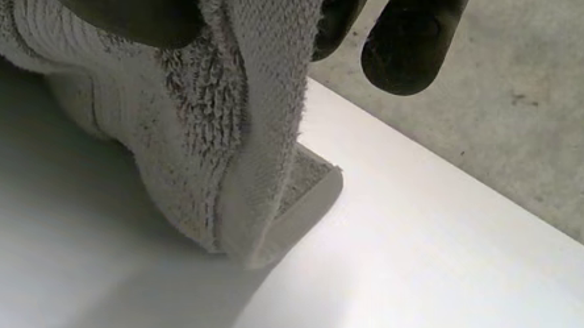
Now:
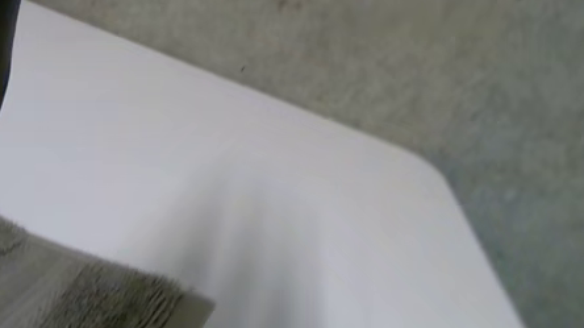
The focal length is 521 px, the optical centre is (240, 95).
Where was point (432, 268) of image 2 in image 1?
out of view
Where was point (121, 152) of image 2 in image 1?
[376, 205]
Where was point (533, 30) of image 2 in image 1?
out of view
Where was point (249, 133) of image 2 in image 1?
[476, 217]
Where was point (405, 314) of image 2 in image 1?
out of view
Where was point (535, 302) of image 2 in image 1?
out of view
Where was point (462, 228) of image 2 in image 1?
out of view
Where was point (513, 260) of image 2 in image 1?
out of view
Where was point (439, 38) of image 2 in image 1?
out of view
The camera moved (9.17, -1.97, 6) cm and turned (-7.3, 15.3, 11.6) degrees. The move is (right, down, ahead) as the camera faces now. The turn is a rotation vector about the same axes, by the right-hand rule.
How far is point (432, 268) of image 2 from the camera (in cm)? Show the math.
In image 1: out of view, so can't triangulate
Estimated depth ≈ 39.0 cm
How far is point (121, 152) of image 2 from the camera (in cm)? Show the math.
In image 1: (376, 205)
Lens distortion: small
Without the rotation = (376, 205) rotated by (7.3, -15.3, -11.6) degrees = (245, 120)
Parallax in x = 245 − 121 = 124 px
Pixels from centre = 245 − 240 = 5 px
Depth = (focal length × move right − pixels from centre × move ahead) ÷ parallax = (521 × 9.17 − 5 × 6) ÷ 124 = (4777.57 − 30) ÷ 124 = 4747.57 ÷ 124 = 38.3 cm
